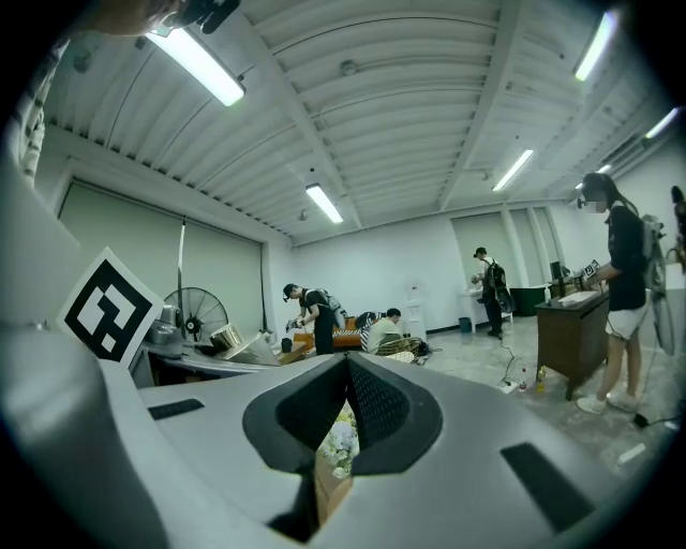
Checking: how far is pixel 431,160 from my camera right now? 197.2 centimeters or so.
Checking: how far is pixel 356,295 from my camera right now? 379.6 centimeters or so.
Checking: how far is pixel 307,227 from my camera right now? 381.3 centimeters or so.
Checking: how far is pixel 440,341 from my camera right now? 268.7 centimeters or so.
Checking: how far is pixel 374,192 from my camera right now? 274.5 centimeters or so.
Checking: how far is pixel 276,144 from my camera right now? 146.7 centimeters or so.
